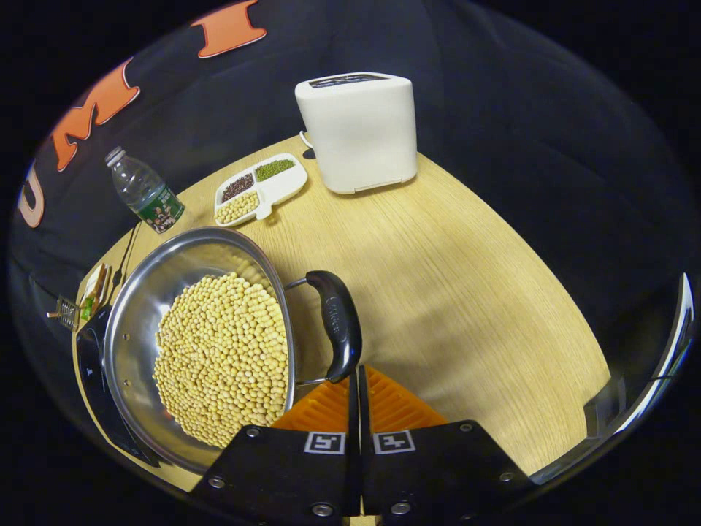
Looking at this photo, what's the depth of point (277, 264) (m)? The depth is 0.230 m.
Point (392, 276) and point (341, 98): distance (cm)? Approximately 18.3 cm.
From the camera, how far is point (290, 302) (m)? It's about 0.201 m away.
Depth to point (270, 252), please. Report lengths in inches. Somewhere near 9.5 in.
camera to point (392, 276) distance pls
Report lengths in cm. 19.7 cm from the camera.
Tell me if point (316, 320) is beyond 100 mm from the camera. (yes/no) Yes.
